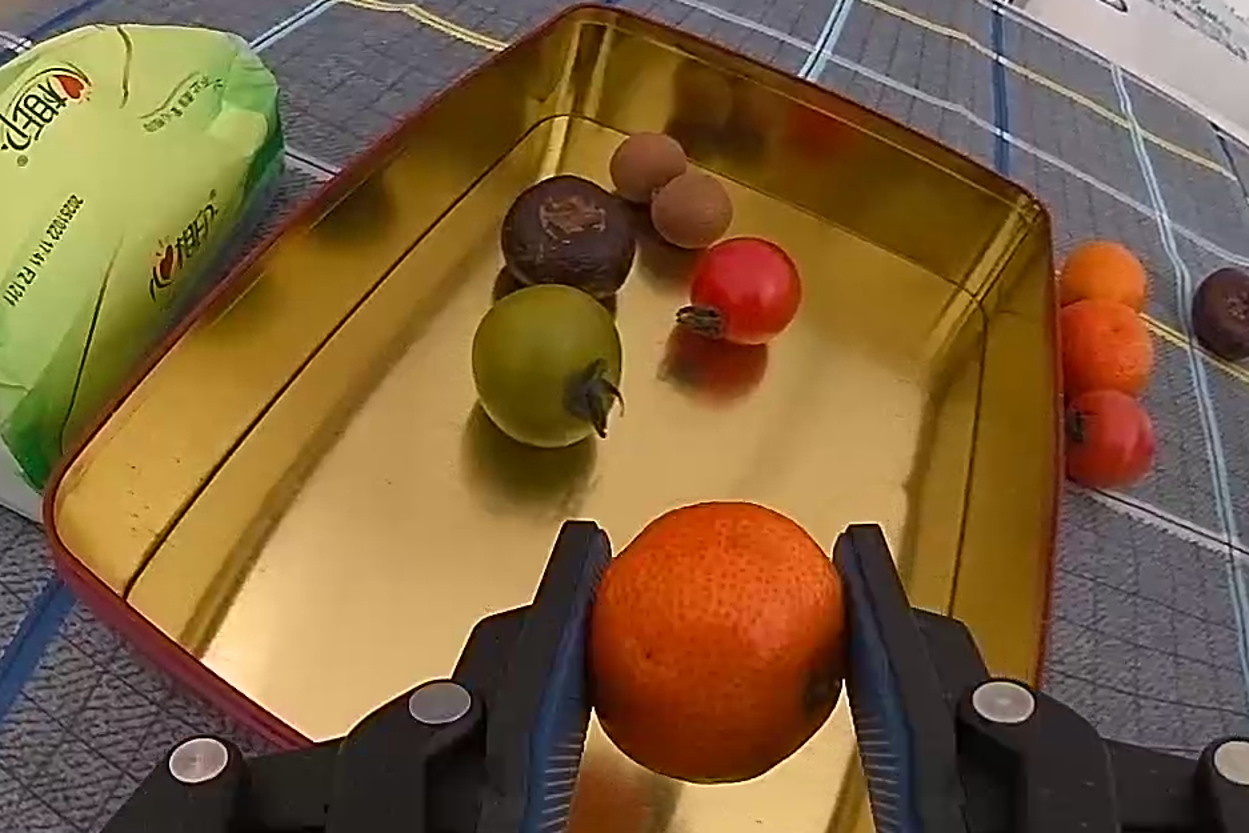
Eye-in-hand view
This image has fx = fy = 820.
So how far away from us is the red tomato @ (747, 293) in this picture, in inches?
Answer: 8.7 inches.
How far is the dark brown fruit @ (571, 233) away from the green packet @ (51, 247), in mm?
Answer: 134 millimeters.
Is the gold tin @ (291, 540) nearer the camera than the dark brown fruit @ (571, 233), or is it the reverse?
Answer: The gold tin.
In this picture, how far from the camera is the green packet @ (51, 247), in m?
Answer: 0.127 meters.
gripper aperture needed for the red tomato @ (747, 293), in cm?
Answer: 3.1 centimeters.
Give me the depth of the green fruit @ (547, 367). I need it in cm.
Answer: 17.4 centimeters.
